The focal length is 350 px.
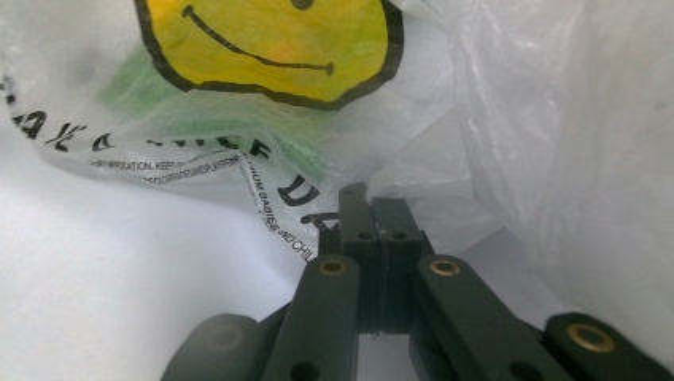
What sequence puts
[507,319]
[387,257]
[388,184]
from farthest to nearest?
[388,184]
[387,257]
[507,319]

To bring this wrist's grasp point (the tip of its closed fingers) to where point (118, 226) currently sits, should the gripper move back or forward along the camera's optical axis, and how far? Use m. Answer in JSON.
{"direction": "forward", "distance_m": 0.033}

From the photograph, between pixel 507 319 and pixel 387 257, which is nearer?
pixel 507 319

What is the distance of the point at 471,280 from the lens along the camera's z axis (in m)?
0.067

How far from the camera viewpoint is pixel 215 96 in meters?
0.123

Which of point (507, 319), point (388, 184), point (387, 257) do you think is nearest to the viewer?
point (507, 319)

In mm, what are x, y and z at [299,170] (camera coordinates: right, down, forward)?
(-12, -7, 117)

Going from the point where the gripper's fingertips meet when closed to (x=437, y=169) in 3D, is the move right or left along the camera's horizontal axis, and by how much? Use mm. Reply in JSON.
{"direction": "right", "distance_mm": 27}

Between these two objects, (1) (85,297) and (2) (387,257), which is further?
(1) (85,297)

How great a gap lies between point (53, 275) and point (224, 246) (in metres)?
0.071

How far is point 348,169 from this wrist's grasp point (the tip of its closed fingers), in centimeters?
1.6

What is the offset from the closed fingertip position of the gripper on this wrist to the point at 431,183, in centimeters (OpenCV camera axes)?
(2.4, -0.9, 0.5)

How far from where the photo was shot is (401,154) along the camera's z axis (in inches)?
4.81

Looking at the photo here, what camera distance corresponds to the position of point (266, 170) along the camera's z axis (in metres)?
0.120

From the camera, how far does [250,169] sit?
4.75 inches

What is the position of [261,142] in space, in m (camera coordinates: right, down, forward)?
(-0.026, -0.017, 0.120)

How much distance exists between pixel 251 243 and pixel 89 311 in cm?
6.9

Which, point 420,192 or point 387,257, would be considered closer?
point 387,257

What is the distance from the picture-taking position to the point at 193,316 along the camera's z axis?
123 millimetres

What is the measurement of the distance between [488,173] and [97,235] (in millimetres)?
161

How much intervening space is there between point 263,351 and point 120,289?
106 mm

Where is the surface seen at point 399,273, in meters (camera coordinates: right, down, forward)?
(0.014, 0.019, 0.078)

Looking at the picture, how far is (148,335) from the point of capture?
12.1 centimetres

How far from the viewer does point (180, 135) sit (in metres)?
0.121

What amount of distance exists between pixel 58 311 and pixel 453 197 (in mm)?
153

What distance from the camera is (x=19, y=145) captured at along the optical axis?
0.172 meters
